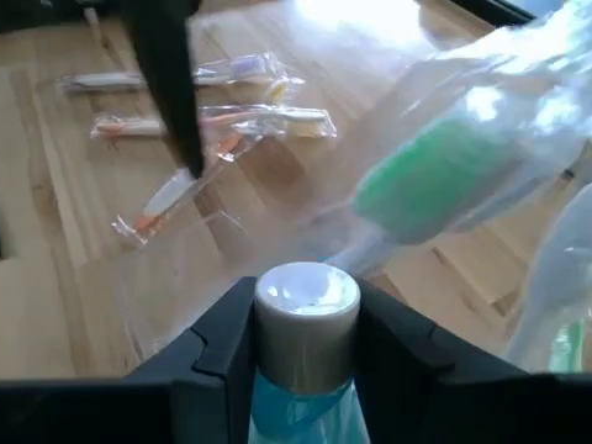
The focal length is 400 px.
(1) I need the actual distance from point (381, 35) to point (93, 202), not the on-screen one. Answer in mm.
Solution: From point (381, 35) to point (93, 202) it is 353 millimetres.
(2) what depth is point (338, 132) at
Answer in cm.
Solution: Point (338, 132) appears at a camera distance of 33.5 centimetres.
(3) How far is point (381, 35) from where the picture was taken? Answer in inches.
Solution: Relative to the camera, point (381, 35) sits at a depth of 17.6 inches.
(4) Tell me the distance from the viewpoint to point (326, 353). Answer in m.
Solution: Point (326, 353) sits 0.083 metres from the camera.
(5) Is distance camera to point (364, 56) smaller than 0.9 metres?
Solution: yes
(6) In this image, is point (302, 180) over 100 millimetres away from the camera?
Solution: yes
